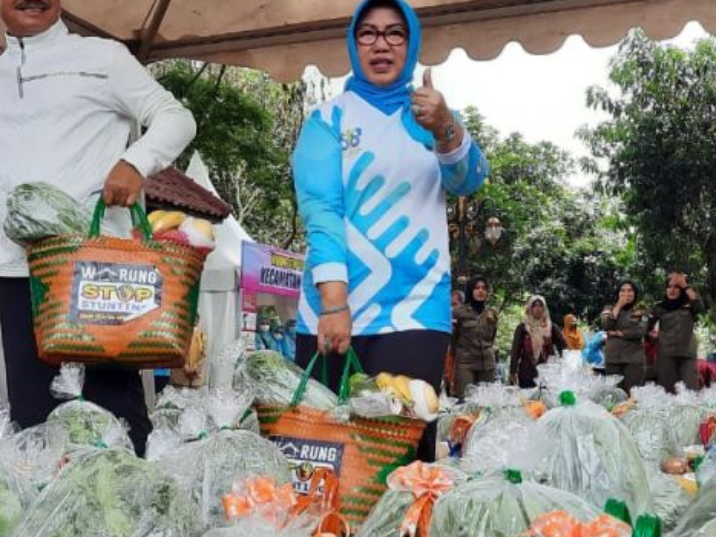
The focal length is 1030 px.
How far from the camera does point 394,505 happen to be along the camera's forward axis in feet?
6.08

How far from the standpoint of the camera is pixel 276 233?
1187 inches

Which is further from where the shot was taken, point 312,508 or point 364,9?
point 364,9

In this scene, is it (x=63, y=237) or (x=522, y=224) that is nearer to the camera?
(x=63, y=237)

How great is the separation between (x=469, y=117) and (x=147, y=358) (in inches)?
1355

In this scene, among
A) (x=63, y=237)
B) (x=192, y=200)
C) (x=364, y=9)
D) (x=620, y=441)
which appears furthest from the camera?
(x=192, y=200)

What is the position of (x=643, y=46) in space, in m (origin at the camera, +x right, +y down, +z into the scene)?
(7.10, -5.50, 26.46)

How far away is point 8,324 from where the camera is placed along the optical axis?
10.7 ft

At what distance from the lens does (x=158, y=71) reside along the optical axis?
20327 mm

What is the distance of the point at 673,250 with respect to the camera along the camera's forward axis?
84.6ft

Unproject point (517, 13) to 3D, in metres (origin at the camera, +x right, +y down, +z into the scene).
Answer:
(0.85, -1.36, 5.67)

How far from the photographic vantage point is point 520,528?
1.49 metres

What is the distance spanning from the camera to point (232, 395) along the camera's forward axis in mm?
2664

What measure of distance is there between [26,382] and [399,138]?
1400 millimetres

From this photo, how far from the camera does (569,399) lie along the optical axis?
8.15 ft

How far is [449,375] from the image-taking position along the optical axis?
13191 mm

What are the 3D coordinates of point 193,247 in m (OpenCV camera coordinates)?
(-0.45, -0.06, 2.82)

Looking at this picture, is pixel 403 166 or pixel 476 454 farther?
pixel 403 166

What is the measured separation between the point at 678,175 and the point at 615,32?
20.9 metres

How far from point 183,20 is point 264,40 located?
0.47 m

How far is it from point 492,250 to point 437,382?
27696mm

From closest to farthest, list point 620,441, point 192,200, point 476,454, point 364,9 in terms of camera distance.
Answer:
point 476,454, point 620,441, point 364,9, point 192,200

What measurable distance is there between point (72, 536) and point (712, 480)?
1174 mm
